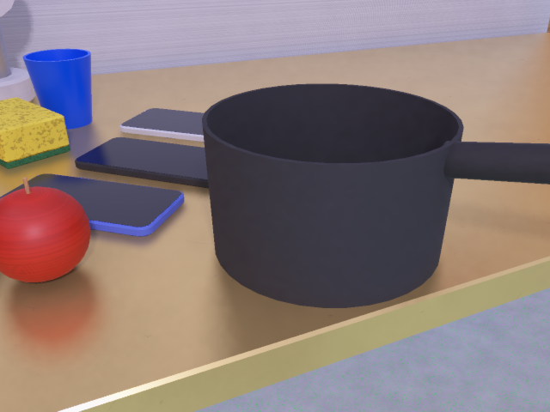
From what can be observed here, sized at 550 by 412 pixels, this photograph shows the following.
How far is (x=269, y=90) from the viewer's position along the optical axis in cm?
42.5

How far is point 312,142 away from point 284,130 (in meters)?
0.027

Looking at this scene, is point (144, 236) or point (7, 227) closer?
point (7, 227)

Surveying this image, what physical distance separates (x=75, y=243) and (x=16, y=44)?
0.598 metres

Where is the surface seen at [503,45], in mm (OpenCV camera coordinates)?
(458, -324, 1079)

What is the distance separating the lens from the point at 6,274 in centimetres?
34.1

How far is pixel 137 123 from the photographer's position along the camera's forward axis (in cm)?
62.3

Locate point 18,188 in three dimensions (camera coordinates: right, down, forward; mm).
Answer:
(-216, -15, 469)

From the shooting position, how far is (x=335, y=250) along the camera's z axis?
311mm

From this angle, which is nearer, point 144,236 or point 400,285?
point 400,285

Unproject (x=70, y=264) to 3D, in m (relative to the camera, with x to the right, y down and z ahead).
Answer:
(-0.129, 0.037, 0.350)

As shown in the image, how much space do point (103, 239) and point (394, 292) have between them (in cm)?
21.5

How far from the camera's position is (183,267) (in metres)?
0.373

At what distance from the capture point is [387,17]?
3.441ft

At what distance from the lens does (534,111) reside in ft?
2.247

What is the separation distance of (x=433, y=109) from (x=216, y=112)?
15.5 cm

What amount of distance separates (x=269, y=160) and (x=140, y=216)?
164 millimetres

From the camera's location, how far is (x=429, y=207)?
12.58 inches

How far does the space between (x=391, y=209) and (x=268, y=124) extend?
0.164 meters

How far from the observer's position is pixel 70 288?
0.353 m
